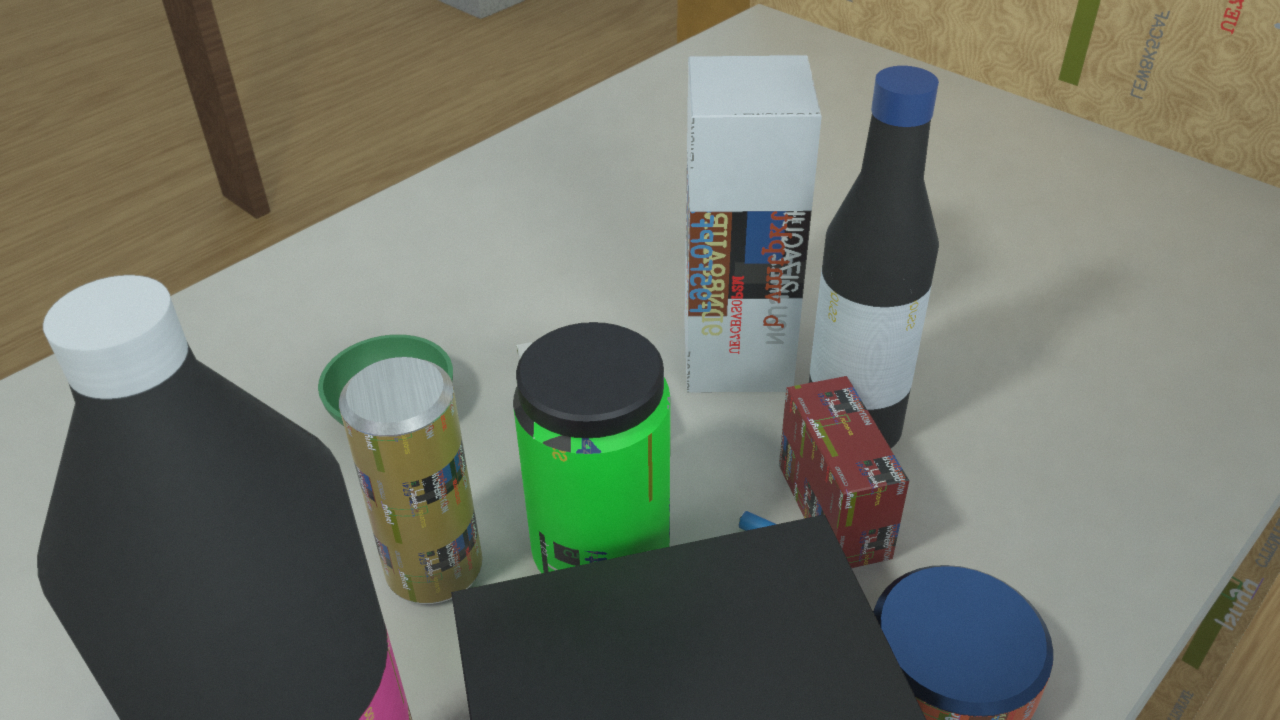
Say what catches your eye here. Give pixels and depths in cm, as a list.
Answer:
- box [747, 218]: 61.8 cm
- bottle [201, 534]: 29.3 cm

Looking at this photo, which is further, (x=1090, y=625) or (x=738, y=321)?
(x=738, y=321)

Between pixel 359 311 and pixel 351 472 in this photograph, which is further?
pixel 359 311

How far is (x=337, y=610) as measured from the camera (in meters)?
0.333

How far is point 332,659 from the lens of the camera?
1.110ft

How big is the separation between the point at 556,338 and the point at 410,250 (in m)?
0.325

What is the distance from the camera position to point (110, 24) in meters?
2.965

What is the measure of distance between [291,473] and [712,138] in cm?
33.8

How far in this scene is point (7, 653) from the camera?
1.863 ft

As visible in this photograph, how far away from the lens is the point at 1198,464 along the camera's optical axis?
65.3 centimetres

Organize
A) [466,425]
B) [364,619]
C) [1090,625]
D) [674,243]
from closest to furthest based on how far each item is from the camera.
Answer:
1. [364,619]
2. [1090,625]
3. [466,425]
4. [674,243]

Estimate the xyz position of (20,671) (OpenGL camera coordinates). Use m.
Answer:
(-0.314, -0.158, -0.560)

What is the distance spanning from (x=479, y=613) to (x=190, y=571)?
0.225 meters

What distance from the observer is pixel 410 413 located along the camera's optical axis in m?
0.503

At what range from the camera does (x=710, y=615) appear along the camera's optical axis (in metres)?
0.503

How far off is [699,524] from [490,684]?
183mm

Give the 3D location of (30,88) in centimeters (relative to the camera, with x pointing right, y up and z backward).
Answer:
(-148.7, 66.2, -269.6)

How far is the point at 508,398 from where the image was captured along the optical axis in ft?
2.315
